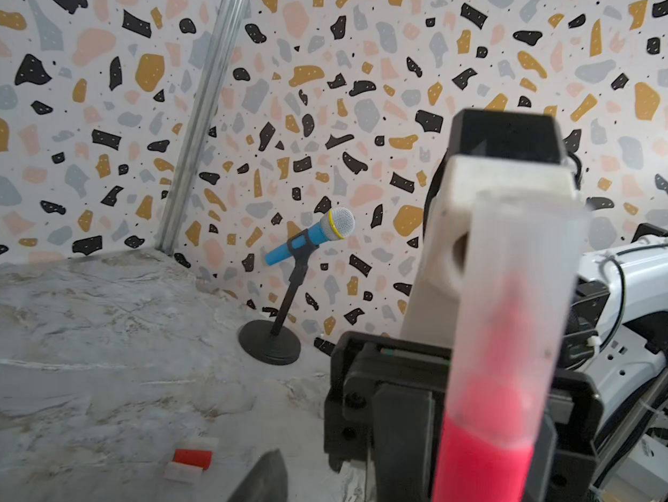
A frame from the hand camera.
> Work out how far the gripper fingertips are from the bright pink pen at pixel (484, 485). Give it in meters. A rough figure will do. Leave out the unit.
0.04
